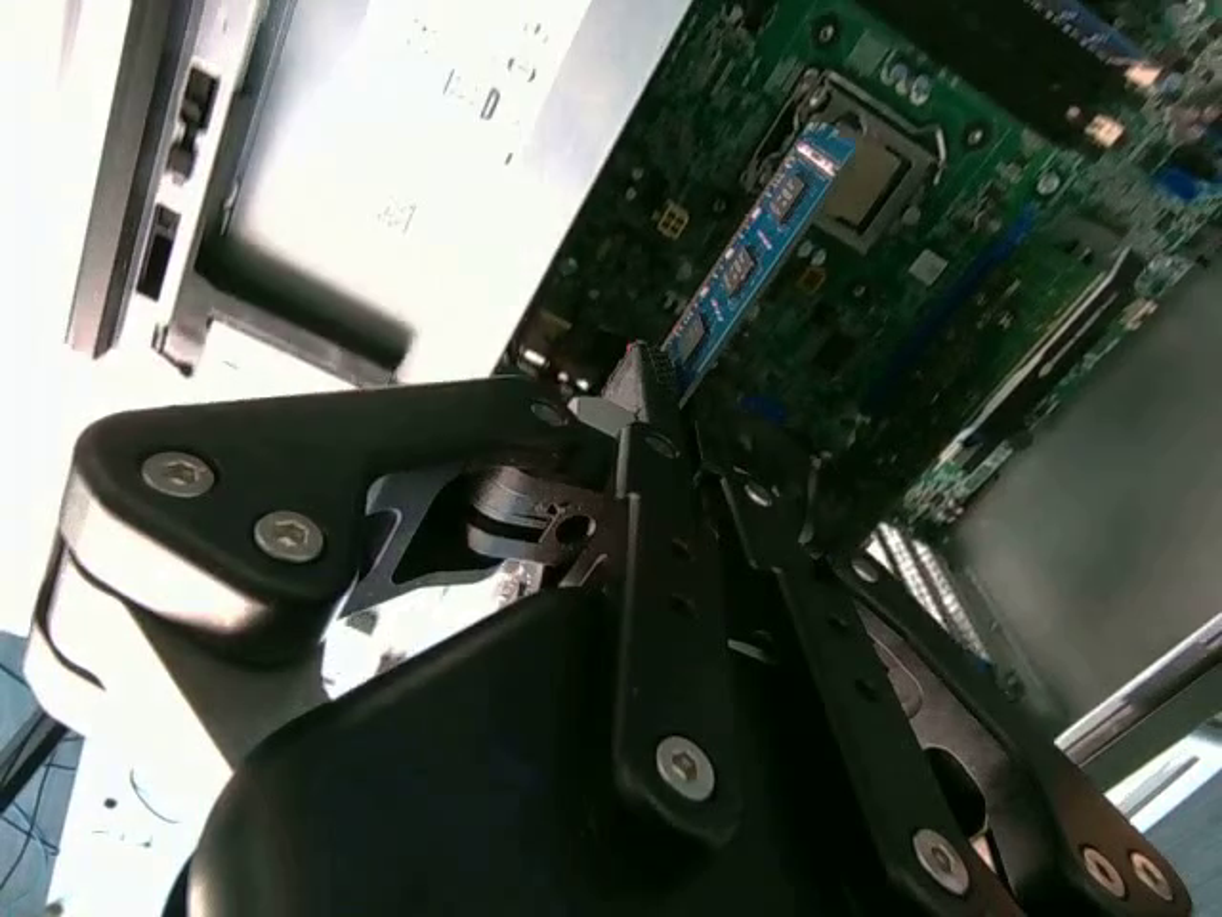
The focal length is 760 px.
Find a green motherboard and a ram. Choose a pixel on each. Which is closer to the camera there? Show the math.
Green motherboard: pixel (955, 230), depth ≈ 32.6 cm
Ram: pixel (755, 249), depth ≈ 15.2 cm
Comparison: 15.2 < 32.6
Closer to the camera: ram
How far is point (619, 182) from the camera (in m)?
0.321
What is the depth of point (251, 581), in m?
0.070
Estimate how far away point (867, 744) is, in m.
0.079
